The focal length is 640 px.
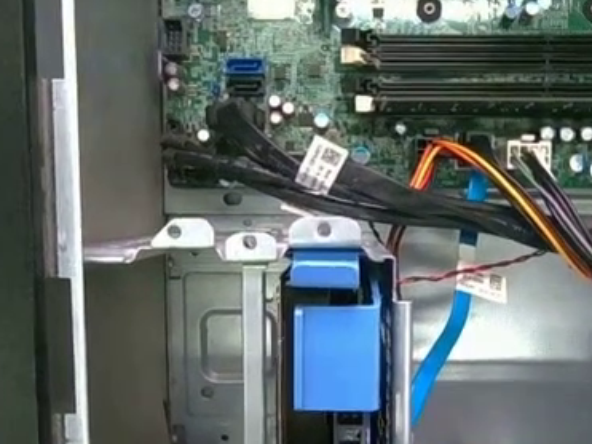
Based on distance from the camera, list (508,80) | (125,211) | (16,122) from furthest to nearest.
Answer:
(508,80)
(125,211)
(16,122)

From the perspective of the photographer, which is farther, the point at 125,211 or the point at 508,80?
the point at 508,80

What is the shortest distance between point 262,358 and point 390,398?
0.036 metres

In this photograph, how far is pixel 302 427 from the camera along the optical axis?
159 millimetres

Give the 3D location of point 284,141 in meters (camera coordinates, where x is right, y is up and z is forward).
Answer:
(-0.005, 0.036, 0.291)

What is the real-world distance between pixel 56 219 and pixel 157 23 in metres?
0.163

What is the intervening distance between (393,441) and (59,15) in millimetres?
131

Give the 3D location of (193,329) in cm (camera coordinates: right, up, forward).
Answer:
(-5.0, -5.3, 31.3)

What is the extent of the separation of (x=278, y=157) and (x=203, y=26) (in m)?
0.097

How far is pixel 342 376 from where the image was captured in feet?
0.503

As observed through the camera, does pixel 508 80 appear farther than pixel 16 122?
Yes

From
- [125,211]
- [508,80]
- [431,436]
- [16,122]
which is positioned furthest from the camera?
[431,436]

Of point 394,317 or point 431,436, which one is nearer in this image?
point 394,317

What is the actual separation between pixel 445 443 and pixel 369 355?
18.5cm

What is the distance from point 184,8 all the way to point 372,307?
0.640ft

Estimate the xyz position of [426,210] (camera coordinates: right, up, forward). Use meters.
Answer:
(0.047, 0.004, 0.227)

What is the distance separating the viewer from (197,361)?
31.3 cm

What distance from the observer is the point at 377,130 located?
0.287m

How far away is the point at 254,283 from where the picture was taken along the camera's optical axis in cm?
15.7

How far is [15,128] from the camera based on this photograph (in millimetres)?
140

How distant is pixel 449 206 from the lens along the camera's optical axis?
0.751ft

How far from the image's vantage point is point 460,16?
0.286 m

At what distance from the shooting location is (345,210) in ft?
0.763
